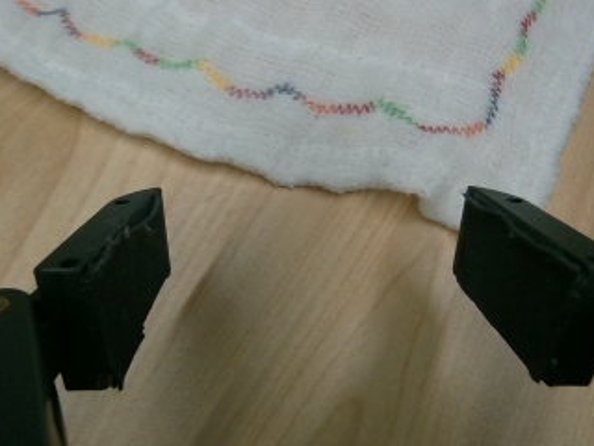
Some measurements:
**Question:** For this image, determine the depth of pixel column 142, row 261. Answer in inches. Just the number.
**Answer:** 3.3

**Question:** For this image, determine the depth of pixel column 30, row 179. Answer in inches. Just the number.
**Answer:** 4.9

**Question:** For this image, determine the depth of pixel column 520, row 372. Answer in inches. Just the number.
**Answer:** 4.2

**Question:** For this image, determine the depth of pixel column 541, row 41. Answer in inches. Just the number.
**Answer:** 5.9

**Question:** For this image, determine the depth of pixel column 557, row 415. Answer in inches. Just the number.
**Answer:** 4.0

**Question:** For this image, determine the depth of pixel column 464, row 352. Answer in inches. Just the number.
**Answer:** 4.2

